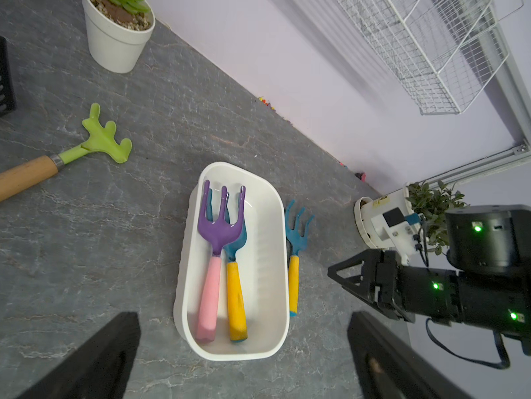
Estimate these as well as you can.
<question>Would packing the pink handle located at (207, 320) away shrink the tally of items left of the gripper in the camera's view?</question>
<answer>yes</answer>
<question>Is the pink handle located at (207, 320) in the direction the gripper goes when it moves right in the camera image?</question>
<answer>no</answer>
